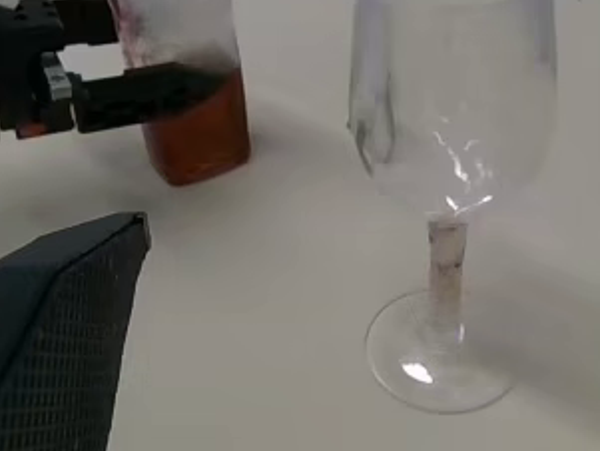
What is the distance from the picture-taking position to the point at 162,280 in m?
0.377

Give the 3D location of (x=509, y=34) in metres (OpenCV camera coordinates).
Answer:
(0.059, -0.053, 0.215)

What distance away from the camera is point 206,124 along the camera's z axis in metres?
0.409

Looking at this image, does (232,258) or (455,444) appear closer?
(455,444)

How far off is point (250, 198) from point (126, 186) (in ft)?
0.229

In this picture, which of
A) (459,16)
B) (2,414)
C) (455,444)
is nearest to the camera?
(2,414)

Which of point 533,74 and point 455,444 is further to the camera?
point 455,444

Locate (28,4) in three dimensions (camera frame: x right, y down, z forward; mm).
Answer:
(-123, -100, 353)

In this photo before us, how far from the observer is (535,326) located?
338 millimetres

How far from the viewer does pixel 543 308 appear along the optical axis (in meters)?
0.345

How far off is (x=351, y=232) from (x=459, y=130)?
0.165m

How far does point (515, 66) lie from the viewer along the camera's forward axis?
22.1cm

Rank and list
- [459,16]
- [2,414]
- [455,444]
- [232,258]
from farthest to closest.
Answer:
[232,258], [455,444], [459,16], [2,414]

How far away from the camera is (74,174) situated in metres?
0.441

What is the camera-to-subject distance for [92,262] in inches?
3.33

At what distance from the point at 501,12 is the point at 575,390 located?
0.171 metres

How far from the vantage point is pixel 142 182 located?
0.433 meters

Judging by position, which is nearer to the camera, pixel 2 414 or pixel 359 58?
pixel 2 414

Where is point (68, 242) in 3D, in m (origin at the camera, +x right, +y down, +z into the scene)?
(-0.025, 0.002, 0.088)

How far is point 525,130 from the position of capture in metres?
0.236

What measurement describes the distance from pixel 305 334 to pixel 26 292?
275 millimetres

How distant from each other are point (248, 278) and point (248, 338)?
0.120ft

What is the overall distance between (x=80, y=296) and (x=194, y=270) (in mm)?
301
